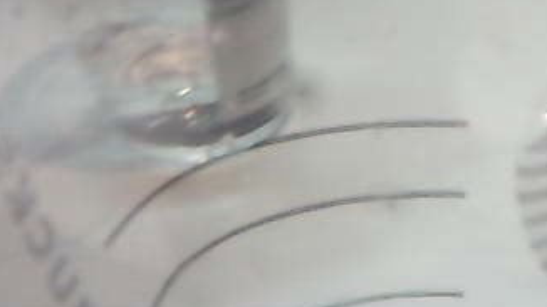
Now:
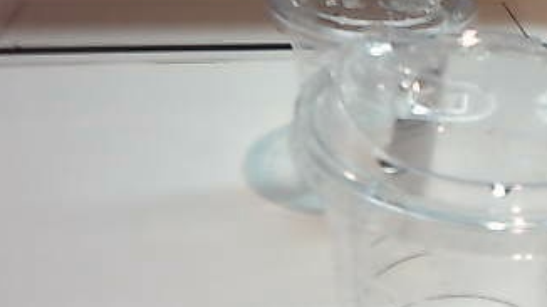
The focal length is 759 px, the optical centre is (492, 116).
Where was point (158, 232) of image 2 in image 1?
out of view
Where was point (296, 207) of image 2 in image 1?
[82, 168]
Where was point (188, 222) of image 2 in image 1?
out of view
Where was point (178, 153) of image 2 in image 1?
out of view
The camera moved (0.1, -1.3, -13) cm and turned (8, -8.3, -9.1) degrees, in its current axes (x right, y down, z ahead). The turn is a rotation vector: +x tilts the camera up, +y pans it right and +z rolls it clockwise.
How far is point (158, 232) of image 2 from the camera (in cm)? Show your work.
Match in image 1: out of view, so can't triangulate
Depth by eye ≈ 36.2 cm
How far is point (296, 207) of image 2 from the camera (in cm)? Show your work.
Match in image 1: (82, 168)
Lens distortion: small
Without the rotation = (82, 168) rotated by (-8, 8.3, 9.1) degrees = (199, 215)
Parallax in x = 199 − 296 = -97 px
Pixels from centre = 199 − 492 = -293 px
Depth = (focal length × move right − pixels from centre × move ahead) / parallax = (759 × 0.1 − (-293) × (-13)) / (-97) = (75.9 − 3809) / (-97) = -3733.1 / (-97) = 38.5 cm
